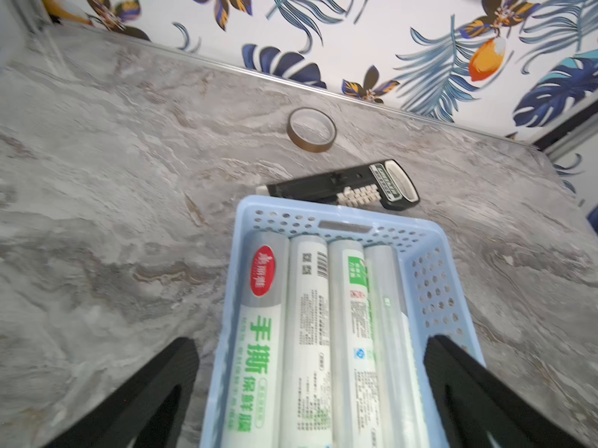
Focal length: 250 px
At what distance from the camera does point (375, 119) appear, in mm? 532 mm.
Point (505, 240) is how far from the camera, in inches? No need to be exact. 18 in.
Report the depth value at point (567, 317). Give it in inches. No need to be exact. 16 in.
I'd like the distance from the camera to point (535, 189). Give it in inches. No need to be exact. 22 in.
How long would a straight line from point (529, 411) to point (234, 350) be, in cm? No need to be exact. 23 cm.
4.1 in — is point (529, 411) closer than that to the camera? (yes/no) Yes.
